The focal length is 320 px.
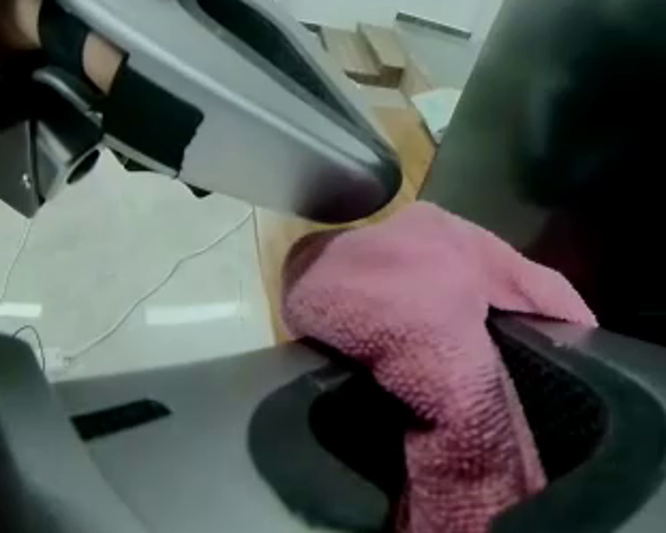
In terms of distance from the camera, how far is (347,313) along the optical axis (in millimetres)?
88

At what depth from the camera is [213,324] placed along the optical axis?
3.692ft

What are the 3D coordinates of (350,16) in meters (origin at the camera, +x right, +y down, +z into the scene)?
(-0.012, -2.346, 2.579)

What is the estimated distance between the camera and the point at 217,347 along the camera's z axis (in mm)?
1095

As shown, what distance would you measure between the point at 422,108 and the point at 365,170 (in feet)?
1.543

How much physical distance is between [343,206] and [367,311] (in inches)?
1.32

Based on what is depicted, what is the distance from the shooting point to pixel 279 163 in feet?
0.287

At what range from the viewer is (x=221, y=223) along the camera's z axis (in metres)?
1.295

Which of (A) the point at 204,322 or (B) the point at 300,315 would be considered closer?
(B) the point at 300,315

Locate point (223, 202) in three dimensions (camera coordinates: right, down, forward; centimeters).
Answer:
(-43.9, -23.4, 134.6)

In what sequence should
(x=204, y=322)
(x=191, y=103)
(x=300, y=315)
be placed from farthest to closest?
(x=204, y=322) → (x=300, y=315) → (x=191, y=103)

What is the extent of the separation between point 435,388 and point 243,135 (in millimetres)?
77

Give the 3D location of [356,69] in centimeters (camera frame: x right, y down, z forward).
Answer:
(9.5, -149.9, 225.5)

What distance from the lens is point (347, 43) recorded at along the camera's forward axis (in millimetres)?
2521

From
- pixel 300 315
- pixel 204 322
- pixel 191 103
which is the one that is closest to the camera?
pixel 191 103

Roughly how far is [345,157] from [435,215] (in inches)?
1.35

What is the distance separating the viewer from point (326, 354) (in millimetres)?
92

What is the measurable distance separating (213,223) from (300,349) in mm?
1289

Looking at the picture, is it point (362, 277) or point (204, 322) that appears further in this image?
point (204, 322)

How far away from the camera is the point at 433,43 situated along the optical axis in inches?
104.97

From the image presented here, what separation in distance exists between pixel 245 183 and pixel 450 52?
3531mm

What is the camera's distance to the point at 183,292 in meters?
1.163
